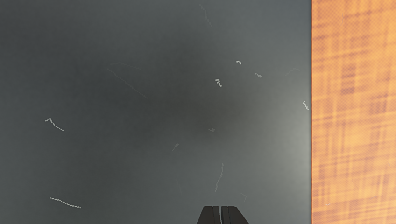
The range from the camera to the point at x=144, y=147 is 3.8 inches.
Weighing the point at x=357, y=193 against the point at x=0, y=5 for camera distance, the nearer is the point at x=0, y=5.
Along the camera's viewing axis, the point at x=0, y=210 is 4.3 inches out.
The point at x=306, y=194 lies at a distance from the point at x=129, y=92 of about 4.0 inches.
The point at x=316, y=30 and the point at x=0, y=5 are 4.7 inches apart.
